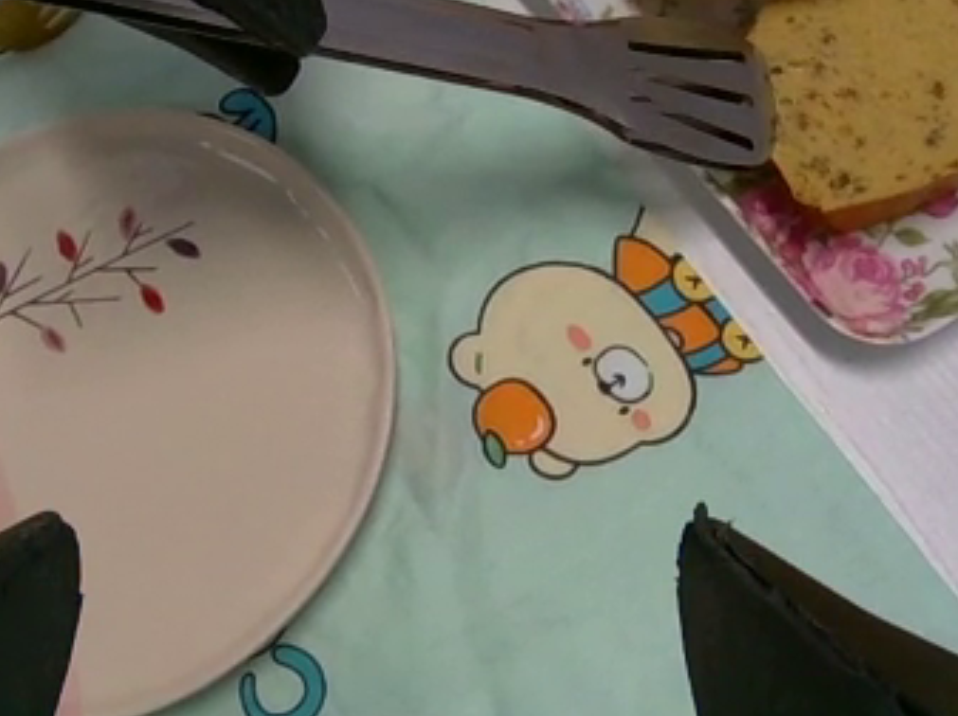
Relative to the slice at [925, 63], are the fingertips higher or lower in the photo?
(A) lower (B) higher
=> A
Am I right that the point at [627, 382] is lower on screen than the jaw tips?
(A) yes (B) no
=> B
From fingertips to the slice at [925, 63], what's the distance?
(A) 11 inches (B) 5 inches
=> A
